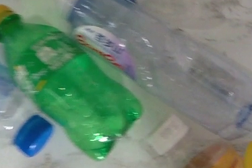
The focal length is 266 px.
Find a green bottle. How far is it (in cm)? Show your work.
Pixel: (68, 82)
Edges: (32, 99), (80, 45)
Size in the image = √((80 - 32)² + (99 - 45)²) = 72 px
True size ≈ 5.7 cm
Distance from the camera = focal length · true size / size in the image = 266 · 5.7 / 72 = 21.1 cm
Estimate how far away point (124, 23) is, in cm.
21.0
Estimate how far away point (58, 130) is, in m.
0.251
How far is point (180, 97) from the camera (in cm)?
21.5
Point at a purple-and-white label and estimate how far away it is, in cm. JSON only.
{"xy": [104, 46], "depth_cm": 20.4}
